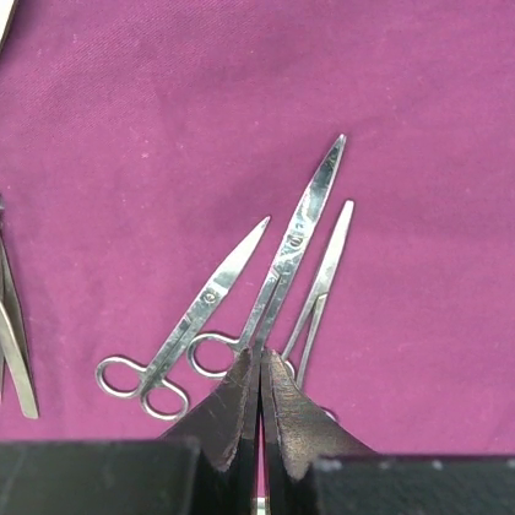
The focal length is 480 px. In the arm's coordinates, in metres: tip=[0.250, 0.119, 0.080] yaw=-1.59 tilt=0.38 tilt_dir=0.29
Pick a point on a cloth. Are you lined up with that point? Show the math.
Cloth: pixel (141, 129)
Spot straight below the gripper: (281, 264)
Gap right in the image ≈ -0.054 m
Gap up in the image ≈ 0.056 m
Image right, in the arm's axes = (cos(yaw), sin(yaw)) = (cos(-1.59), sin(-1.59)) = (-0.019, -1.000)
Image up, in the arm's axes = (-sin(yaw), cos(yaw)) = (1.000, -0.019)
Move = gap right × image right + gap up × image up = -0.054 × (-0.019, -1.000) + 0.056 × (1.000, -0.019) = (0.057, 0.053) m
Target = tip + move = (0.250, 0.119) + (0.057, 0.053) = (0.307, 0.172) m
Distance to move = √(0.057² + 0.053²) = 0.078 m
Lined up (within 0.02 m)? 0.078 ≥ 0.02, so no
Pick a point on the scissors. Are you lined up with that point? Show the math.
Scissors: pixel (152, 374)
Spot straight below the gripper: (281, 264)
Gap right in the image ≈ -0.067 m
Gap up in the image ≈ -0.068 m
Image right, in the arm's axes = (cos(yaw), sin(yaw)) = (cos(-1.59), sin(-1.59)) = (-0.019, -1.000)
Image up, in the arm's axes = (-sin(yaw), cos(yaw)) = (1.000, -0.019)
Move = gap right × image right + gap up × image up = -0.067 × (-0.019, -1.000) + (-0.068) × (1.000, -0.019) = (-0.067, 0.068) m
Target = tip + move = (0.250, 0.119) + (-0.067, 0.068) = (0.183, 0.187) m
Distance to move = √((-0.067)² + 0.068²) = 0.095 m
Lined up (within 0.02 m)? 0.095 ≥ 0.02, so no
